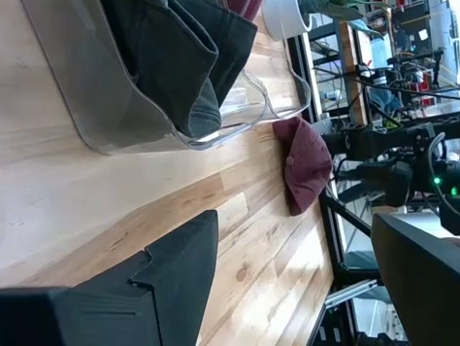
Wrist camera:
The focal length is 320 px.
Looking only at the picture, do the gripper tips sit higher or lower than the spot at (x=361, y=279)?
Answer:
higher
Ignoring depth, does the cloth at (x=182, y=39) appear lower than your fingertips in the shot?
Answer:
no
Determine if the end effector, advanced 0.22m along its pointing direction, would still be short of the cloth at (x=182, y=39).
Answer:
no
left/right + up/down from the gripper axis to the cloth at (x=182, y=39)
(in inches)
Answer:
2.7in left; 2.7in up
